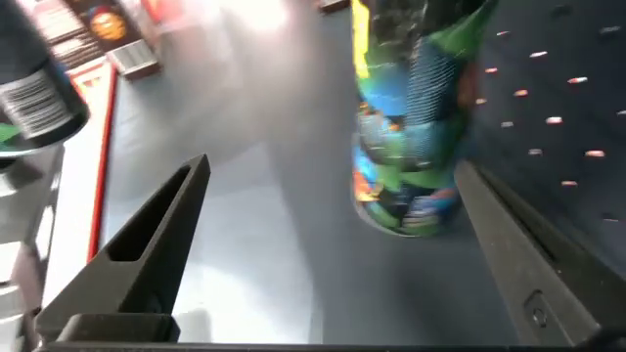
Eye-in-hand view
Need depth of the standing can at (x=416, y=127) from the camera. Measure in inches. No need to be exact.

5 in

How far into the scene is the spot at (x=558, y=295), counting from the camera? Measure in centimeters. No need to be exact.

7 cm

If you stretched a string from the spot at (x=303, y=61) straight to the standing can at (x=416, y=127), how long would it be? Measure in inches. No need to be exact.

9 in

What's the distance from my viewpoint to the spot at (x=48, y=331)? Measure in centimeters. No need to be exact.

6 cm

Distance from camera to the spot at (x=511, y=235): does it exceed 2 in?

yes

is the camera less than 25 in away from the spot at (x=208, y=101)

yes

